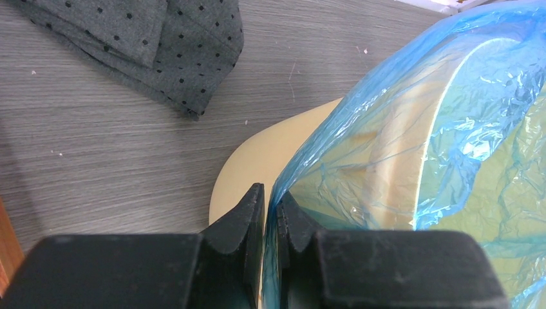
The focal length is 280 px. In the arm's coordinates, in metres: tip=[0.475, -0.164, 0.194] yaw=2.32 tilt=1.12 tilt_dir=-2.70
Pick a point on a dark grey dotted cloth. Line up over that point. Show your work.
Dark grey dotted cloth: pixel (163, 44)
Going straight down, the gripper lands at: (268, 189)
Gap right in the image ≈ -0.038 m
Gap up in the image ≈ 0.141 m
Image right, in the arm's axes = (cos(yaw), sin(yaw)) = (cos(2.32), sin(2.32)) = (-0.681, 0.732)
Image up, in the arm's axes = (-sin(yaw), cos(yaw)) = (-0.732, -0.681)
Move = gap right × image right + gap up × image up = -0.038 × (-0.681, 0.732) + 0.141 × (-0.732, -0.681) = (-0.077, -0.124) m
New position = tip + move = (0.475, -0.164) + (-0.077, -0.124) = (0.398, -0.288) m
Length of the move = √((-0.077)² + (-0.124)²) = 0.146 m
Lined up before moving (within 0.02 m)? 0.146 ≥ 0.02, so no
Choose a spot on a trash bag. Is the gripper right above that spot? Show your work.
Trash bag: pixel (420, 158)
Going straight down, the gripper lands at: (268, 189)
Gap right in the image ≈ 0.019 m
Gap up in the image ≈ 0.009 m
Image right, in the arm's axes = (cos(yaw), sin(yaw)) = (cos(2.32), sin(2.32)) = (-0.681, 0.732)
Image up, in the arm's axes = (-sin(yaw), cos(yaw)) = (-0.732, -0.681)
Move = gap right × image right + gap up × image up = 0.019 × (-0.681, 0.732) + 0.009 × (-0.732, -0.681) = (-0.020, 0.008) m
New position = tip + move = (0.475, -0.164) + (-0.020, 0.008) = (0.455, -0.156) m
Length of the move = √((-0.020)² + 0.008²) = 0.022 m
Lined up (within 0.02 m)? 0.022 ≥ 0.02, so no
